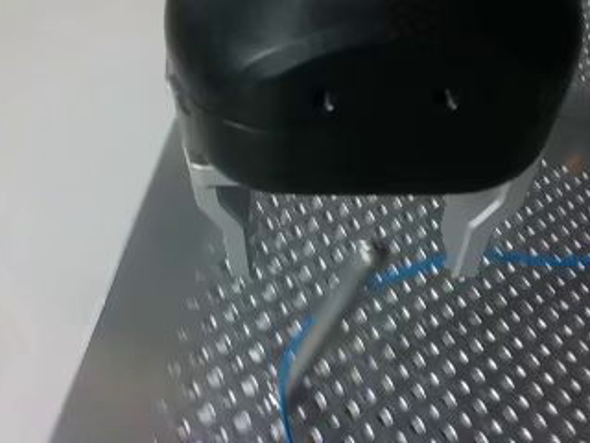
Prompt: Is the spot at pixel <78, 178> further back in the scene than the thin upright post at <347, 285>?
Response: Yes.

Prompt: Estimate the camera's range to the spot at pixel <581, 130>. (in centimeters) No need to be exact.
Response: 52 centimeters.

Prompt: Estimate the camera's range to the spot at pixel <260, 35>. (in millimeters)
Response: 72 millimeters.

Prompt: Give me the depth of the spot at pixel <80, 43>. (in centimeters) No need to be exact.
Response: 44 centimeters.

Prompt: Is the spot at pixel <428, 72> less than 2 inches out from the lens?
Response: No.

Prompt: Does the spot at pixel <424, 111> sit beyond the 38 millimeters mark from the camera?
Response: Yes.

